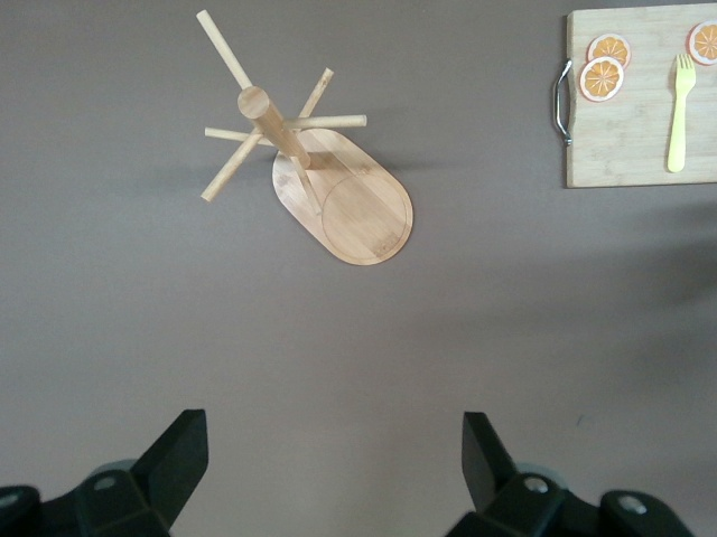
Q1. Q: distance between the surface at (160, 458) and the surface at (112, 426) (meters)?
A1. Approximately 0.649 m.

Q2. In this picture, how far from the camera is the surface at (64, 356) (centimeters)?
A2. Approximately 64.1 cm.

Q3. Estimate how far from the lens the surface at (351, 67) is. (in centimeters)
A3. Approximately 60.6 cm.

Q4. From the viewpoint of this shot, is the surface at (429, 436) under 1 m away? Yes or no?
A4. Yes.

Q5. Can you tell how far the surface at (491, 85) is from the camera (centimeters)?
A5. Approximately 61.0 cm.

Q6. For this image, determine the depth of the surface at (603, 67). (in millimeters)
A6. Approximately 585 mm.

